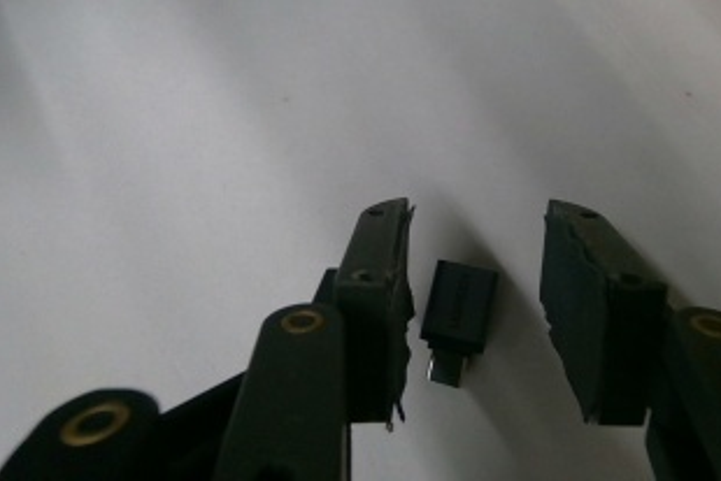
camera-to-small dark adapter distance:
11.3 cm
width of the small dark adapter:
1.4 cm
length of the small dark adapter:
2.6 cm
